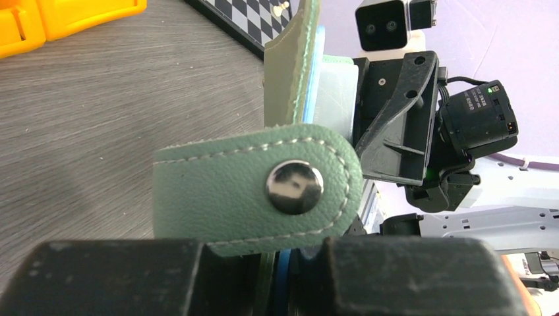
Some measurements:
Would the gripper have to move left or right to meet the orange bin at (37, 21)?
left
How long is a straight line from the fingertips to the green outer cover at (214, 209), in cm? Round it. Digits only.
10
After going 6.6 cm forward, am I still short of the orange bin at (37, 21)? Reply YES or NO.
YES
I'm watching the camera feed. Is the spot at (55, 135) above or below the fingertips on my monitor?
above
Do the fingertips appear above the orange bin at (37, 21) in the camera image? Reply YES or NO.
NO
